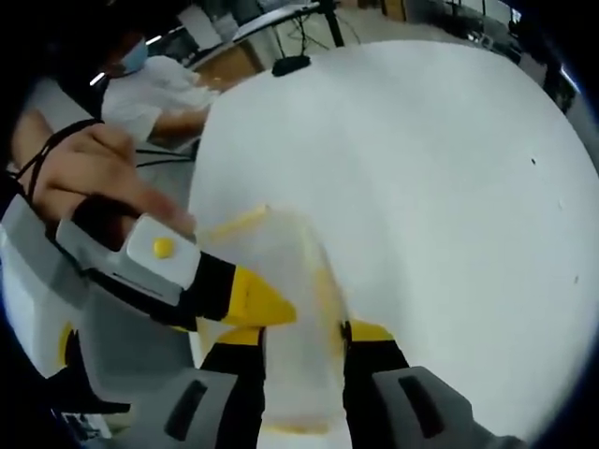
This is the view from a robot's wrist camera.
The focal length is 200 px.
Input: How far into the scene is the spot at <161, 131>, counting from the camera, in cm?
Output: The spot at <161, 131> sits about 51.9 centimeters away.
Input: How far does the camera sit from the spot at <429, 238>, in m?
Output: About 0.172 meters.
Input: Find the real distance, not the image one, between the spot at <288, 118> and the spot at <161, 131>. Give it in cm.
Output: Somewhere around 56.8 centimeters.
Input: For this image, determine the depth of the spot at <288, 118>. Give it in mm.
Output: Estimated at 293 millimeters.
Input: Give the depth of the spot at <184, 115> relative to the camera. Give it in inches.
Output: Around 21.1 inches.
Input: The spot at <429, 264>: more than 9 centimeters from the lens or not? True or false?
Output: True
